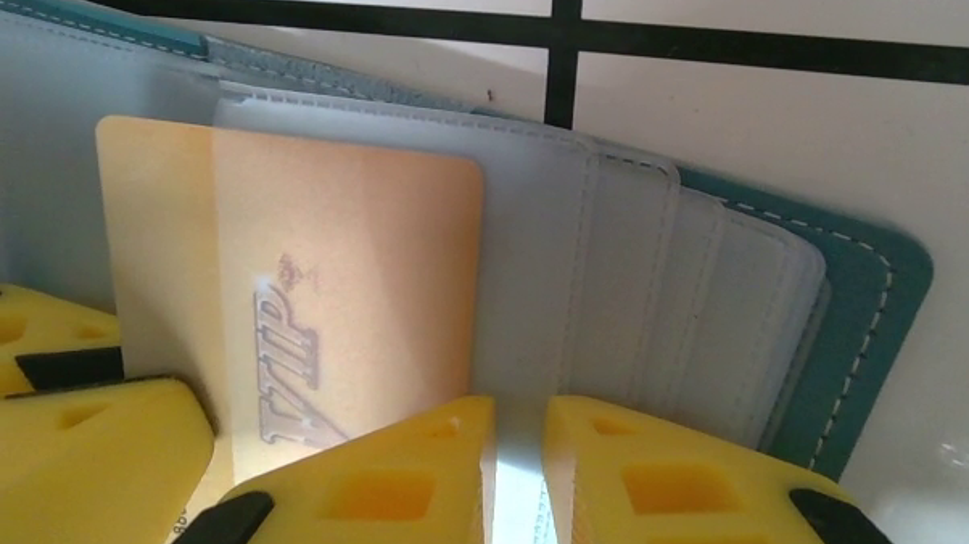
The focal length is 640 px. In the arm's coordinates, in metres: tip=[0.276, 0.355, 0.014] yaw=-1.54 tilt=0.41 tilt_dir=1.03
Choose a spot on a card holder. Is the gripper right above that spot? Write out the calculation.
Card holder: pixel (870, 282)
Going straight down, the gripper lands at: (528, 426)
Offset right in the picture ~ 0.043 m
Offset up in the picture ~ 0.027 m
Picture right, in the arm's axes = (cos(yaw), sin(yaw)) = (cos(-1.54), sin(-1.54)) = (0.031, -1.000)
Picture up, in the arm's axes = (-sin(yaw), cos(yaw)) = (1.000, 0.031)
Move = offset right * picture right + offset up * picture up = 0.043 * (0.031, -1.000) + 0.027 * (1.000, 0.031) = (0.028, -0.042) m
Goal = tip + move = (0.276, 0.355) + (0.028, -0.042) = (0.304, 0.313) m
Length of the move = sqrt(0.028**2 + (-0.042)**2) = 0.050 m
Lined up (within 0.02 m)? 0.050 >= 0.02, so no
